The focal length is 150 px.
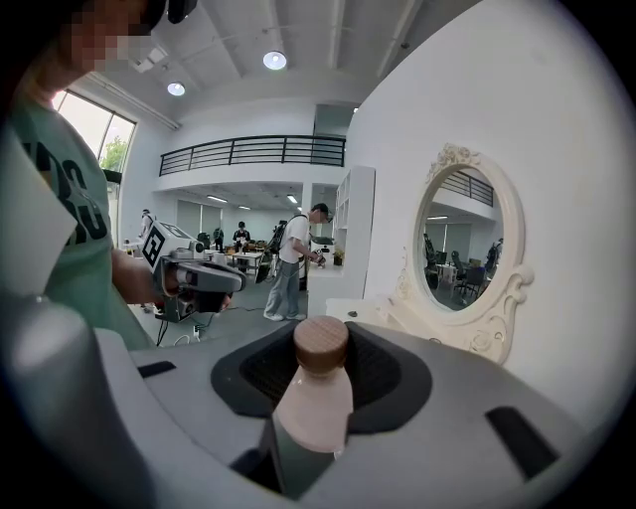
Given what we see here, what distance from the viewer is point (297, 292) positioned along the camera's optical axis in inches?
74.40

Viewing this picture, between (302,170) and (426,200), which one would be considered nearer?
(426,200)

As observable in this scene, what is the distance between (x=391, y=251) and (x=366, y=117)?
194.3 centimetres

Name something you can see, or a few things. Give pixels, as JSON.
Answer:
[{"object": "small pinkish bottle", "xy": [313, 407]}, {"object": "oval mirror", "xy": [462, 250]}]

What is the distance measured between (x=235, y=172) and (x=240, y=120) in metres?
1.741

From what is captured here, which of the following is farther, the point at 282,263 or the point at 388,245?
the point at 282,263

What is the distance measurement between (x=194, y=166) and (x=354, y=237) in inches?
207.52

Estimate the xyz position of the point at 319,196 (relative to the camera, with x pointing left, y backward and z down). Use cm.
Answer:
(4.0, -415.9, -158.8)

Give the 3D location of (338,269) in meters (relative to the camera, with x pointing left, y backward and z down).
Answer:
(-0.212, -1.792, 0.222)

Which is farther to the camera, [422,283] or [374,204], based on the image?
[374,204]

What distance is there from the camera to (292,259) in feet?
5.270

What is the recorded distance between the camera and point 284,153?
340.1cm

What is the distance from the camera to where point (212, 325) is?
5.098 feet

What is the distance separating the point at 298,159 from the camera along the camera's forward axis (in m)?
3.456

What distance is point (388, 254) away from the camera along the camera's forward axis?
1.046m

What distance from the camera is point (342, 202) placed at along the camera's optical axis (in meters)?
1.943

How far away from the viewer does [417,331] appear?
0.527m

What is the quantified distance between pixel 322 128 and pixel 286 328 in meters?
4.981
